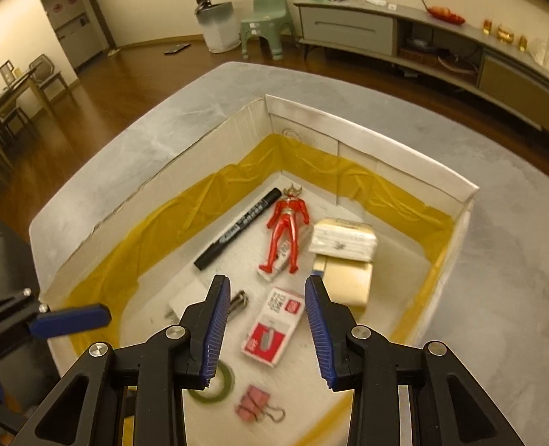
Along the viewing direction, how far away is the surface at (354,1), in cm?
109.7 cm

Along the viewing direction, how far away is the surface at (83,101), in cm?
220.4 cm

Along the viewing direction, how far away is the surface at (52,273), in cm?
32.0 cm

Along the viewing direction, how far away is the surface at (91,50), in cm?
340.7 cm

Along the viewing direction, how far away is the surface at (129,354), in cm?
6.6 cm

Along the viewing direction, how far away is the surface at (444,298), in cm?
22.4 cm

